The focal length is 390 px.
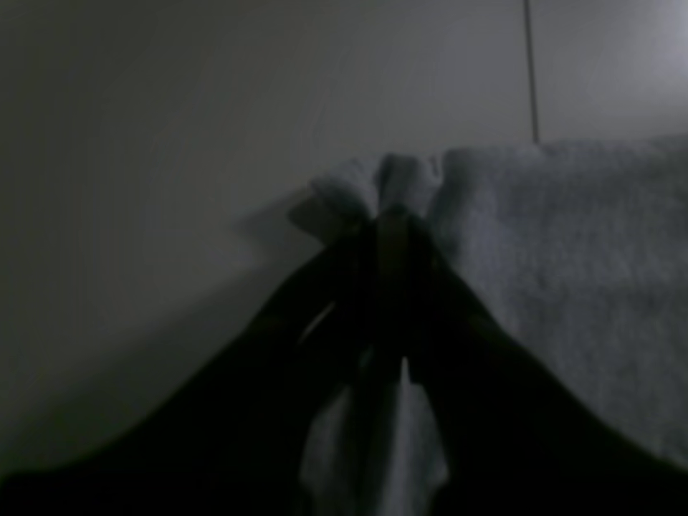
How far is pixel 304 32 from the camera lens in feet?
0.349

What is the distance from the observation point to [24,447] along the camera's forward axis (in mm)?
108

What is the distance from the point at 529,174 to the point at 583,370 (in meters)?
0.069

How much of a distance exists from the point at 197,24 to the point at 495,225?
3.92 inches

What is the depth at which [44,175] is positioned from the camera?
0.345 ft

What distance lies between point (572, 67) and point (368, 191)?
0.242 ft

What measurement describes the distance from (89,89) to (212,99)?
0.030 meters

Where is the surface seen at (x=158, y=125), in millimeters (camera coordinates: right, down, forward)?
(-47, -34, 106)

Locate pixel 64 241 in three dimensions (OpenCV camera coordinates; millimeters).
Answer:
(-70, -4, 106)

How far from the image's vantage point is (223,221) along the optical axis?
107 millimetres

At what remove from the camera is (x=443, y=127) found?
110mm

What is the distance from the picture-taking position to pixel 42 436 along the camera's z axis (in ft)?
0.355

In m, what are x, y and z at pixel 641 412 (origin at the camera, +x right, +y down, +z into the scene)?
(0.105, 0.055, 0.126)

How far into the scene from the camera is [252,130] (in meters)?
0.107

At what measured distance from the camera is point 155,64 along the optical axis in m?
0.105

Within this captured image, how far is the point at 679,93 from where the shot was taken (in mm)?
113

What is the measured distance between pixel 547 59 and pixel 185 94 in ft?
0.337

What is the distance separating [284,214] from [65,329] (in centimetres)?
6.3
